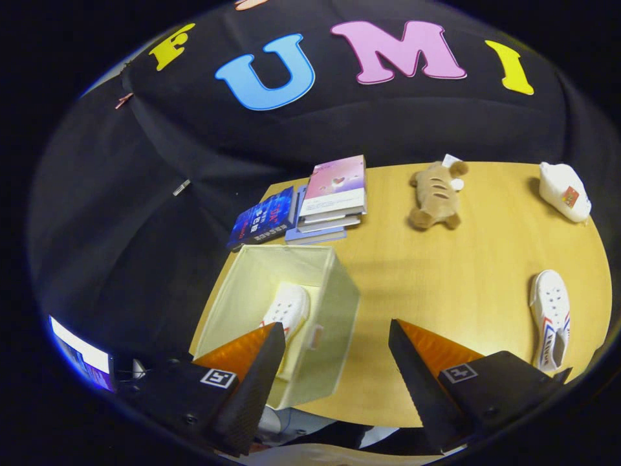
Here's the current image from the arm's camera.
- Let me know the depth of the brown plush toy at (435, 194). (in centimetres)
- 41.6 centimetres
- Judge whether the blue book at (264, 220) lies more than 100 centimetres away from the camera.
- No
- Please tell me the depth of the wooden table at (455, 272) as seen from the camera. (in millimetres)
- 340 millimetres
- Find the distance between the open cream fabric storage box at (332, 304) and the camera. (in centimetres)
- 28.5 centimetres
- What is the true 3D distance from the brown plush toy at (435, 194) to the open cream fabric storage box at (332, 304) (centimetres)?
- 36.0 centimetres
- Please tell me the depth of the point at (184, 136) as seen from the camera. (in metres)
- 0.760 metres
